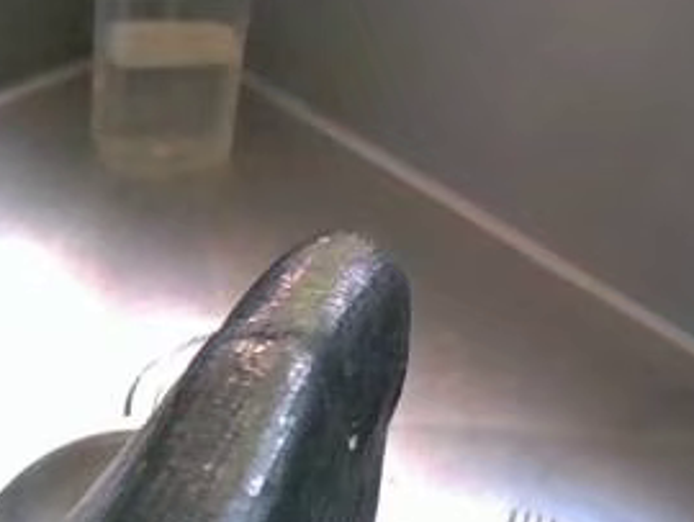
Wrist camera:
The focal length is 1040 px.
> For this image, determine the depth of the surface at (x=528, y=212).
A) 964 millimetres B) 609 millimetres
B)
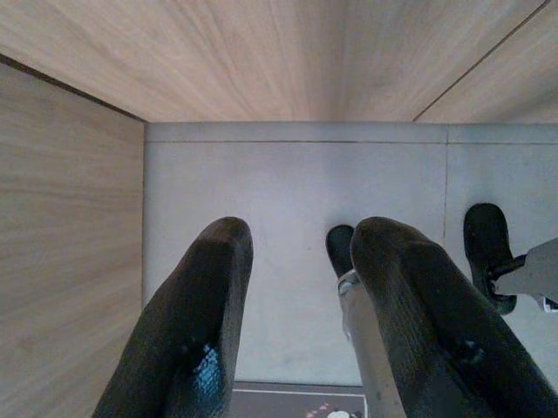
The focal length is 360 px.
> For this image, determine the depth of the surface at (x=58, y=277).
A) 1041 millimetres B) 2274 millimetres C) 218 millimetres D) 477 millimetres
D)
